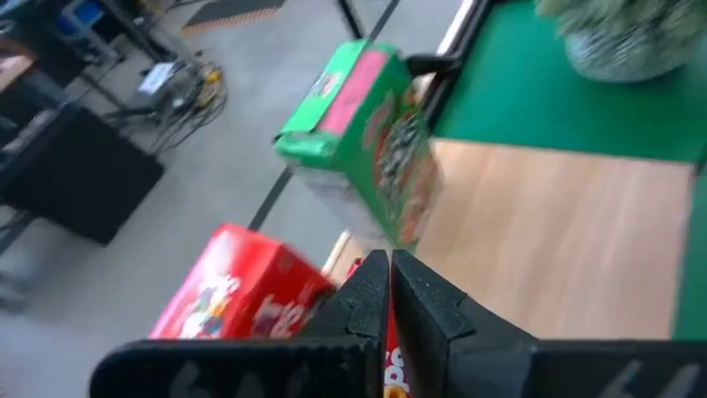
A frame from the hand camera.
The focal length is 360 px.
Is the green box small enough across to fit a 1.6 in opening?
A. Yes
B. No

B

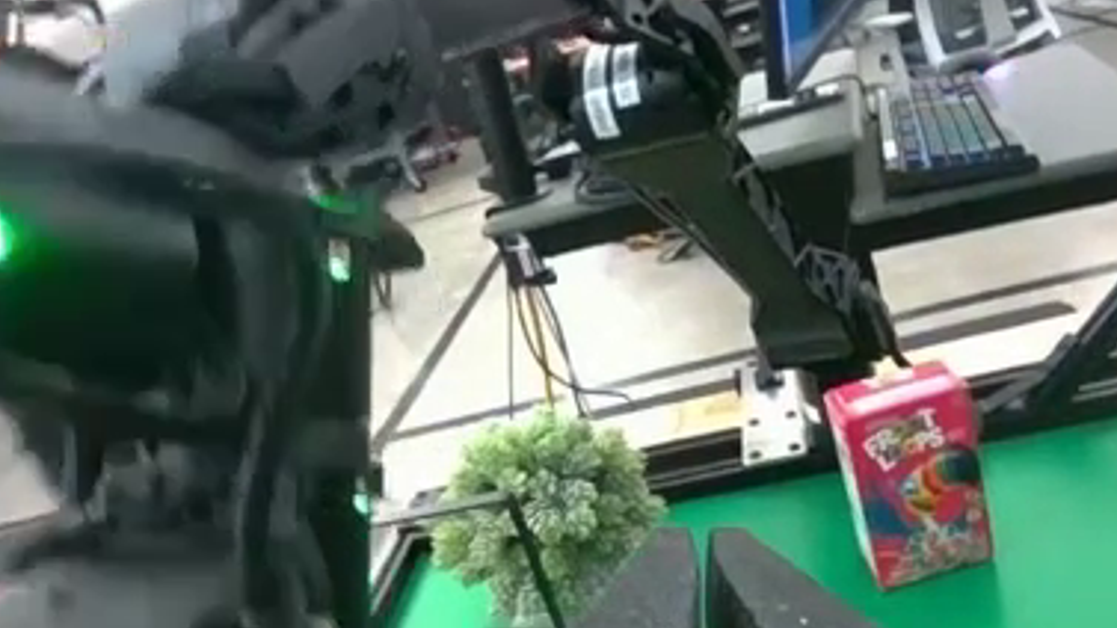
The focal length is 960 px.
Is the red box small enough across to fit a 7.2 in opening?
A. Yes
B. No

A

